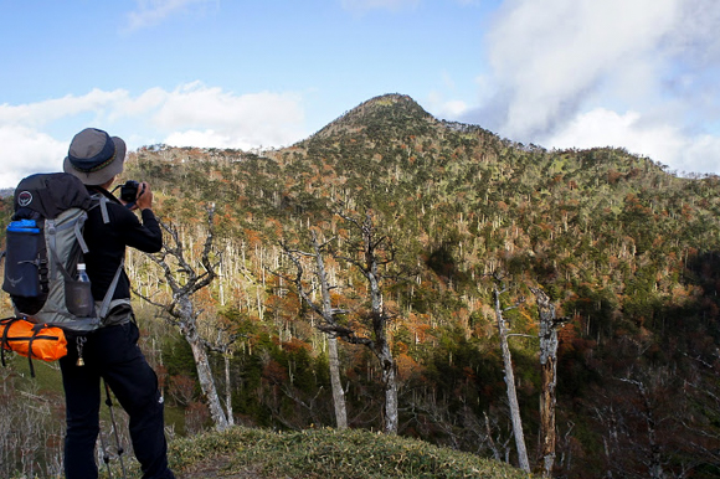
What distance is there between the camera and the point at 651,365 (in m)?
70.4

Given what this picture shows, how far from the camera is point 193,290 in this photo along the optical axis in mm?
8904

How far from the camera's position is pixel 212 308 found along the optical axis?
53.9m

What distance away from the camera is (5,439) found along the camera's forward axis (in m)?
27.0

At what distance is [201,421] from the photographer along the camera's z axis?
36.5 meters

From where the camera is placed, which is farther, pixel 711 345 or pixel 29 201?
pixel 711 345

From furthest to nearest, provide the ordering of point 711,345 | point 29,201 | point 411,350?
point 711,345
point 411,350
point 29,201

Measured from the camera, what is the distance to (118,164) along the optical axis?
302cm

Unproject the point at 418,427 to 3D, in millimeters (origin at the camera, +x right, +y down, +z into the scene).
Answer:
(6222, 19902, 44192)

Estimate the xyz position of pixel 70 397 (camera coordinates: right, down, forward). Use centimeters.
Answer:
(-196, 107, 282)

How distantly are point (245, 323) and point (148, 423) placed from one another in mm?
56862

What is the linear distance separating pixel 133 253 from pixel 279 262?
23643 millimetres

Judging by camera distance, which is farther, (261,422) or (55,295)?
(261,422)

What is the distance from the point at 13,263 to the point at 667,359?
305 feet

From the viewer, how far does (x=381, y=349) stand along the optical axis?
32.9 feet

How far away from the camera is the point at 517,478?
517 cm

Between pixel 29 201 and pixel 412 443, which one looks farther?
pixel 412 443

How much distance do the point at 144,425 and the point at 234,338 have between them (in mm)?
7889

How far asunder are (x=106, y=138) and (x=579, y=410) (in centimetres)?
7087

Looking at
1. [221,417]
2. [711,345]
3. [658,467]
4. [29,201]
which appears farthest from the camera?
[711,345]

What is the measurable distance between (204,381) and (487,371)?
62.6 metres

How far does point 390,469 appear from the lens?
4.62m

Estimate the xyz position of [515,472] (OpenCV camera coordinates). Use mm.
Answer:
(2173, 3252, 5842)
